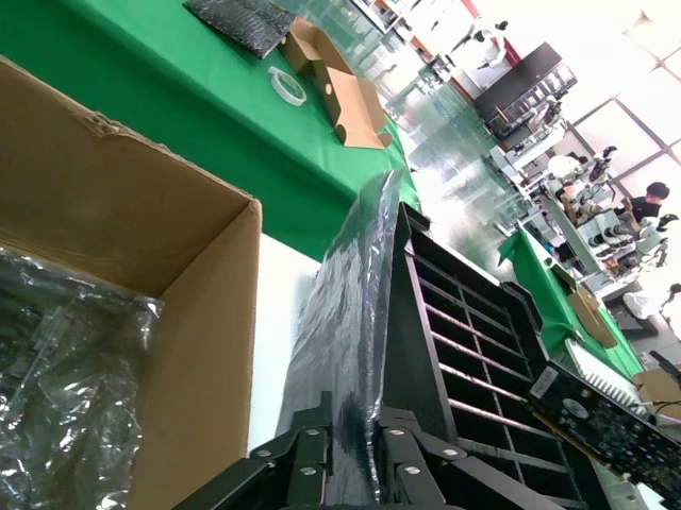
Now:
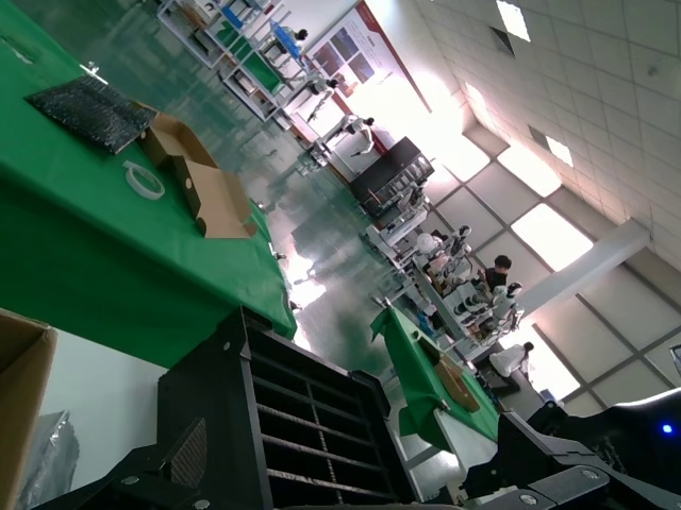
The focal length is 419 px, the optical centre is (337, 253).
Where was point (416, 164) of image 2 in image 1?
[555, 74]
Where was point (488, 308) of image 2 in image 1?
[632, 241]
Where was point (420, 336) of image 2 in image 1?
[554, 263]
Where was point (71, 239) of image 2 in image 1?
[230, 142]
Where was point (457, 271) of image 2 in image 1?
[595, 199]
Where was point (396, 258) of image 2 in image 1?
[522, 183]
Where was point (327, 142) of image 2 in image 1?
[451, 54]
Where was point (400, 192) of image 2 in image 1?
[533, 109]
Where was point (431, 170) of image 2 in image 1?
[573, 81]
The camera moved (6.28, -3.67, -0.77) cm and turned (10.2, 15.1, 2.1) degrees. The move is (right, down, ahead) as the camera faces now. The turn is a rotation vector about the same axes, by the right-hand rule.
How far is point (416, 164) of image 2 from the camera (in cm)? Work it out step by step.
Match in image 1: (555, 74)
Lens distortion: small
Corrected for the turn = (555, 74) rotated by (-10.2, -15.1, -2.1) degrees = (417, 164)
Disparity in x = 417 - 416 = 1 px, too small to triangulate
Depth by eye ≈ 819.8 cm
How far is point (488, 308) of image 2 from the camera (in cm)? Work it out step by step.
Match in image 1: (632, 241)
Lens distortion: small
Corrected for the turn = (632, 241) rotated by (-10.2, -15.1, -2.1) degrees = (492, 305)
Disparity in x = 492 - 488 = 4 px, too small to triangulate
Depth by eye ≈ 419.4 cm
